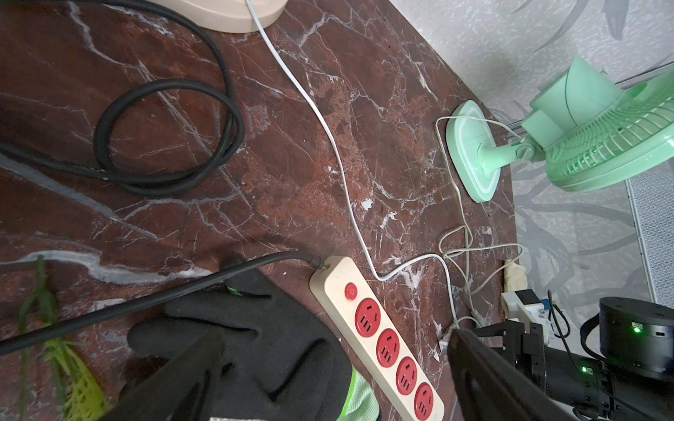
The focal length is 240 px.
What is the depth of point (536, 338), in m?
0.302
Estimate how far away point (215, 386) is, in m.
0.092
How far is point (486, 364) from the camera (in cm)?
7.3
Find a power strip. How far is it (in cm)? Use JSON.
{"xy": [340, 288], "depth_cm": 23.9}
